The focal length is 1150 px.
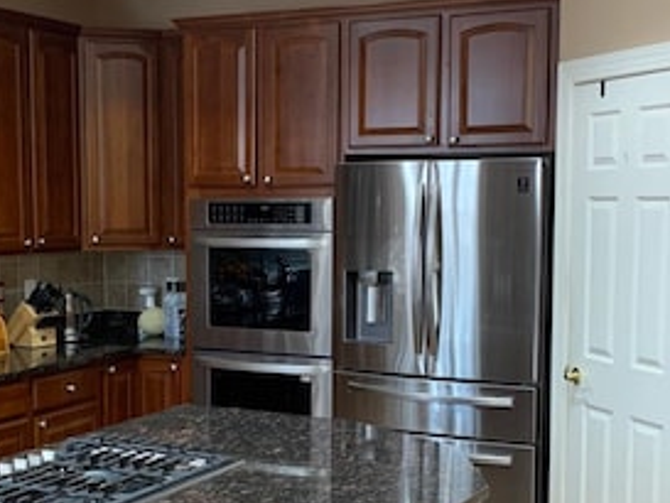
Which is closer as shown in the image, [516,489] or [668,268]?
[668,268]

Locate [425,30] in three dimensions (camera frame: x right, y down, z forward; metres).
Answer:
(0.38, -0.93, 4.97)

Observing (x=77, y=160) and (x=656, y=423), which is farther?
(x=77, y=160)

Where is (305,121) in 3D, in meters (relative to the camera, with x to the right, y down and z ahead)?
(-0.14, -0.58, 5.19)

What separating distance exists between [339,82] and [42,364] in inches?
70.7

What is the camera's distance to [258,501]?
256cm

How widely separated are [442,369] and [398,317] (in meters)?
0.29

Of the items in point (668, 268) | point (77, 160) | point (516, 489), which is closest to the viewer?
point (668, 268)

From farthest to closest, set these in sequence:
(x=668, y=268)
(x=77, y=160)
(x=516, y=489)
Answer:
(x=77, y=160) > (x=516, y=489) > (x=668, y=268)

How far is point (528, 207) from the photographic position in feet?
15.2

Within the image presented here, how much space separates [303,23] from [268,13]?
17cm

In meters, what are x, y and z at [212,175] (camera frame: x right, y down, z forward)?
(-0.58, -0.35, 5.36)

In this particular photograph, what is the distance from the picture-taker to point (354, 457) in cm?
303

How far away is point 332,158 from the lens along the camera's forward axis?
514 centimetres

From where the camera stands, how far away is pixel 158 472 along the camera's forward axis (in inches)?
108

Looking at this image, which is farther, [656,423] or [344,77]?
[344,77]

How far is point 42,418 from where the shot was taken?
15.8ft

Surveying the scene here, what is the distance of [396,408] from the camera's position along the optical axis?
16.0 ft

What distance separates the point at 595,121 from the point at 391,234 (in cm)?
98

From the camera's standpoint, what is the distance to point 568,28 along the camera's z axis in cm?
452

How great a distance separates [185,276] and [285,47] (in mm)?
1337

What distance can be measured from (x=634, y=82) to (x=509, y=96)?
76cm

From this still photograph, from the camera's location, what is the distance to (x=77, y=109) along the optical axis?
5.60 m
